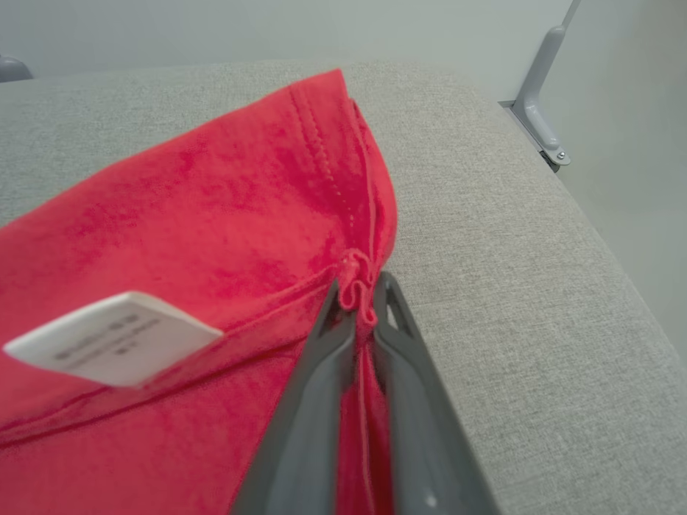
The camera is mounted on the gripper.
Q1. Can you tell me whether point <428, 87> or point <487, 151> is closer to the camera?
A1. Point <487, 151>.

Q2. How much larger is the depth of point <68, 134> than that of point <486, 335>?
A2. About 2.3 inches.

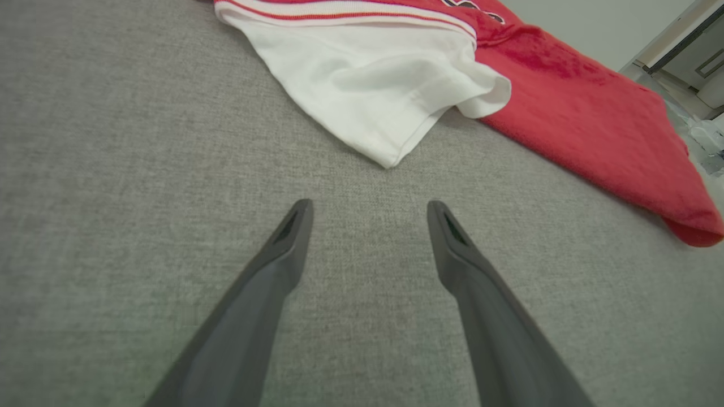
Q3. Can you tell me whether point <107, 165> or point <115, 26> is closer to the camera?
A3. Point <107, 165>.

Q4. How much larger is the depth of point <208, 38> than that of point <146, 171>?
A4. About 1.7 inches.

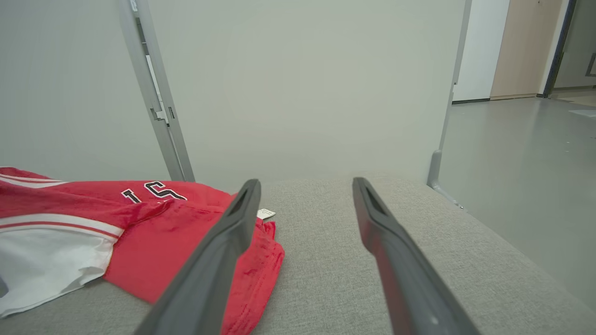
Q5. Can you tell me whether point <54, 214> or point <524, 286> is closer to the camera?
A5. Point <524, 286>.

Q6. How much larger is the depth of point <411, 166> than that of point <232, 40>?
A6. About 11.1 inches.

